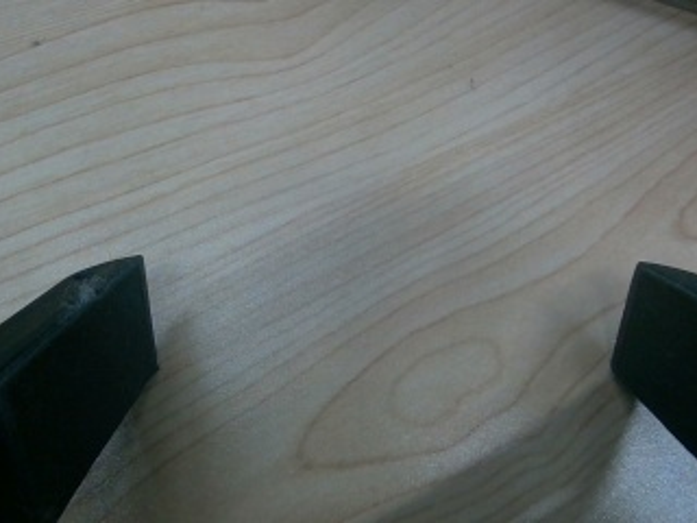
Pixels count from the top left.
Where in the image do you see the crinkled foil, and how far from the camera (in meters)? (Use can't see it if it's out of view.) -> can't see it
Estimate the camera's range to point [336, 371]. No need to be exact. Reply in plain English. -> 0.10 m, roughly.
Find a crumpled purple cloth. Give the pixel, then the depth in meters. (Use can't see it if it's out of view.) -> can't see it
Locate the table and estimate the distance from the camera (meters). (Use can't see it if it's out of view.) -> [336, 164], 0.12 m
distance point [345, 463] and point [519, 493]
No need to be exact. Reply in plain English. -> It comes to 0.03 m.
